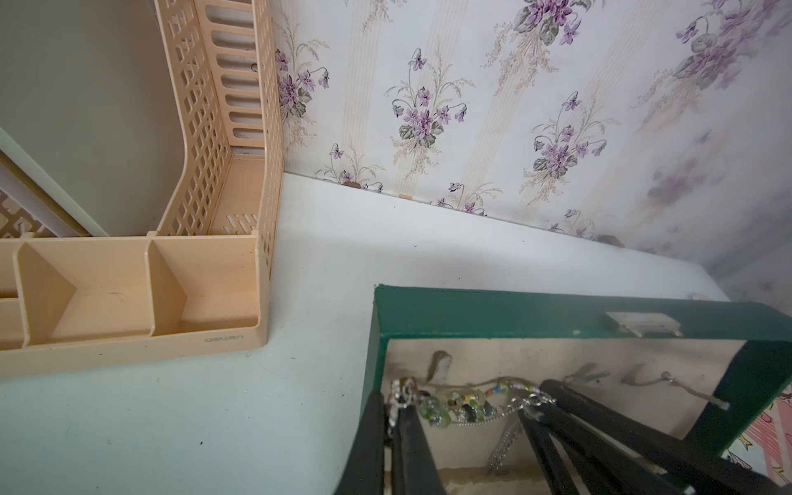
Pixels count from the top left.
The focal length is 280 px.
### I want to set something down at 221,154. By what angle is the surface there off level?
About 88°

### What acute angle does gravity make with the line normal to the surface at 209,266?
About 88°

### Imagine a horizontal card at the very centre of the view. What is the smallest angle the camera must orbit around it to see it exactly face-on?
About 44°

